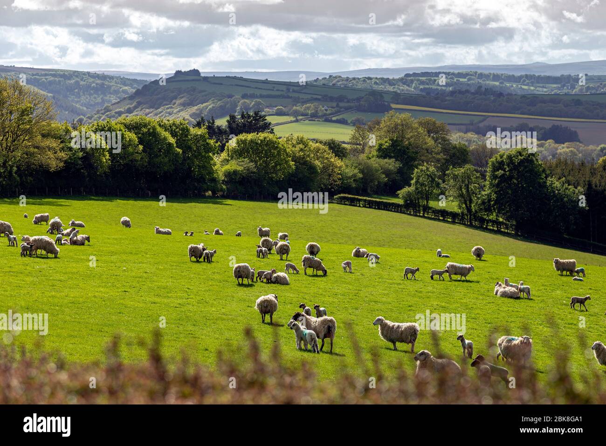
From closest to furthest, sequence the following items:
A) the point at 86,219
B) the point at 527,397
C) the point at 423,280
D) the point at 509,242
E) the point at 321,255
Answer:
the point at 527,397 < the point at 423,280 < the point at 321,255 < the point at 86,219 < the point at 509,242

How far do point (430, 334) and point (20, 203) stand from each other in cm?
5531

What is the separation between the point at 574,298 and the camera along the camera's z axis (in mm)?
36062

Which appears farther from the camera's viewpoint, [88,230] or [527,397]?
[88,230]

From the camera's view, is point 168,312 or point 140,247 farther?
point 140,247

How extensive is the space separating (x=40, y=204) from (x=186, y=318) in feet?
167

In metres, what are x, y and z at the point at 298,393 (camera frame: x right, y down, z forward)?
(-0.06, 2.41, 9.08)

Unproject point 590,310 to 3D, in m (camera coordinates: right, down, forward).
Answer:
(15.94, 4.82, 35.75)

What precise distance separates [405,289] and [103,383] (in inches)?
1149

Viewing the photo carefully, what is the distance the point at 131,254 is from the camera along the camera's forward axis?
137 feet

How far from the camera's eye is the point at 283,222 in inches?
2881

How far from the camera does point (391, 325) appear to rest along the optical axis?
80.8 ft

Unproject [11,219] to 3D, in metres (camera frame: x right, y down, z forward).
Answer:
(-24.96, -0.26, 55.25)

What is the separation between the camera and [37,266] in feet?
112

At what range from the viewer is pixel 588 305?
36.8m

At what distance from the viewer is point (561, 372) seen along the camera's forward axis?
28.0 feet

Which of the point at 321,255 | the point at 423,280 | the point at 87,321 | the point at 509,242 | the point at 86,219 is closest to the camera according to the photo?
the point at 87,321

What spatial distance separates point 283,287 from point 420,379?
969 inches

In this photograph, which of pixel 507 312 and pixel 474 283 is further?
pixel 474 283

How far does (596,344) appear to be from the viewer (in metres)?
23.4

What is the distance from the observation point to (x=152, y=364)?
9477 mm

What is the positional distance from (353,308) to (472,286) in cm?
1185

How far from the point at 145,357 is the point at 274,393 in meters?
11.7
